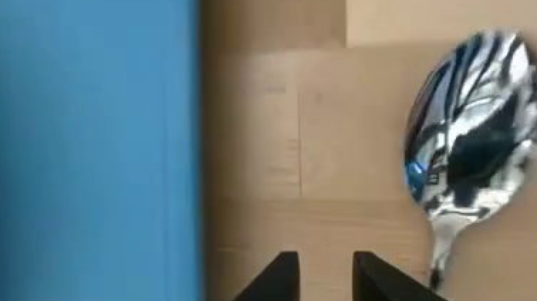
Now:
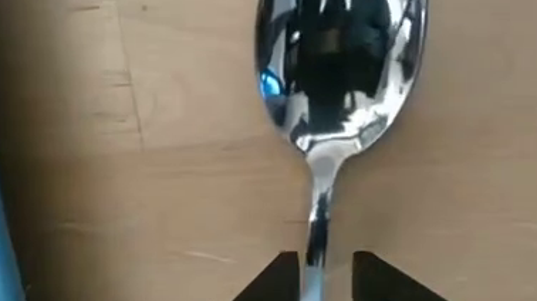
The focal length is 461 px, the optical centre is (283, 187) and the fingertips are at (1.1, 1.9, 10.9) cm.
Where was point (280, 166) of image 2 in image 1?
[410, 227]
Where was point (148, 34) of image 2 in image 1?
[319, 115]
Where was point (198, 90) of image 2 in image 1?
[351, 159]
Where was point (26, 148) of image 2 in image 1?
[212, 187]
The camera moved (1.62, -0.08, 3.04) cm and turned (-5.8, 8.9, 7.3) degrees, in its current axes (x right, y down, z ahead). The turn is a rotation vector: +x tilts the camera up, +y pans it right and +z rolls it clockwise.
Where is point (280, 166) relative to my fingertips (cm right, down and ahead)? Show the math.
Same point in image 1: (410, 227)
Lens distortion: small
Corrected for the turn = (410, 227) rotated by (5.8, -8.9, -7.3) degrees = (336, 168)
Disparity in x = 336 - 280 = 56 px
Pixels from centre = 336 - 283 = 53 px
Depth = (focal length · move right - pixels from centre · move ahead) / disparity = (461 · 1.62 - 53 · 3.04) / 56 = (746.82 - 161.12) / 56 = 585.7 / 56 = 10.5 cm
Right of the camera = (x - centre x) · depth / focal length = (280 - 283) · 10.5 / 461 = -0.1 cm
Down from the camera = (y - centre y) · depth / focal length = (166 - 187) · 10.5 / 461 = -0.5 cm
From the fingertips = (right, down, depth) - fingertips = (-0.1, -0.5, 10.5) - (1.1, 1.9, 10.9) = (-1.2, -2.4, -0.4) cm
Between the fingers? no
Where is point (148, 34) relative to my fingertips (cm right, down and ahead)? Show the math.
Same point in image 1: (319, 115)
Lens distortion: small
Corrected for the turn = (319, 115) rotated by (5.8, -8.9, -7.3) degrees = (235, 67)
Disparity in x = 235 - 148 = 87 px
Pixels from centre = 235 - 283 = -48 px
Depth = (focal length · move right - pixels from centre · move ahead) / disparity = (461 · 1.62 - (-48) · 3.04) / 87 = (746.82 - (-145.92)) / 87 = 892.74 / 87 = 10.3 cm
Right of the camera = (x - centre x) · depth / focal length = (148 - 283) · 10.3 / 461 = -3.0 cm
Down from the camera = (y - centre y) · depth / focal length = (34 - 187) · 10.3 / 461 = -3.4 cm
From the fingertips = (right, down, depth) - fingertips = (-3.0, -3.4, 10.3) - (1.1, 1.9, 10.9) = (-4.1, -5.3, -0.6) cm
Between the fingers? no
